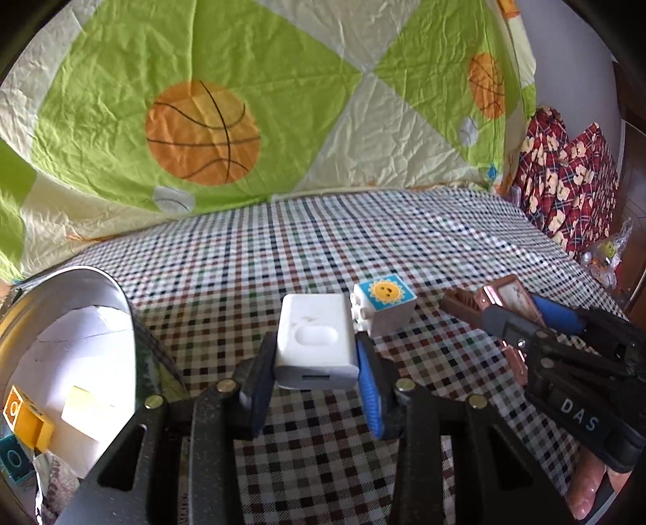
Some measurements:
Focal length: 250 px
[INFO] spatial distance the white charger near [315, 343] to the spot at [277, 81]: 32.0 centimetres.
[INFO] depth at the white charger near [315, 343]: 10.8 centimetres.
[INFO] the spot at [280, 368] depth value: 10.1 centimetres.
